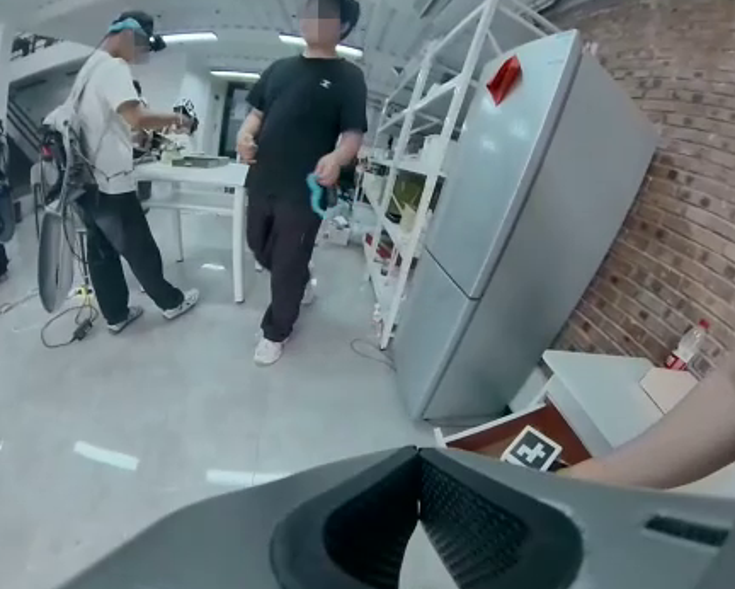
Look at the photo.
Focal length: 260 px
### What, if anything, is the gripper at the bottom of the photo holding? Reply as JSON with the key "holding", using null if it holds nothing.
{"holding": null}

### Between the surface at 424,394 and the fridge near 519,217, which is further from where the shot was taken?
The surface at 424,394

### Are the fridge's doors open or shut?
Shut

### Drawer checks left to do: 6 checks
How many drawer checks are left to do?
6 checks

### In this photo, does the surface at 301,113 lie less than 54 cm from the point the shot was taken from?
No

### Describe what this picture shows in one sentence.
A wide-angle view of a bright indoor workspace with two people standing near a white table, a tall silver fridge by white shelving and a brick wall, and someone's arm reaching in from the right.

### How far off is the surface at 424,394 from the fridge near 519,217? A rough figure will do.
Approximately 76 cm

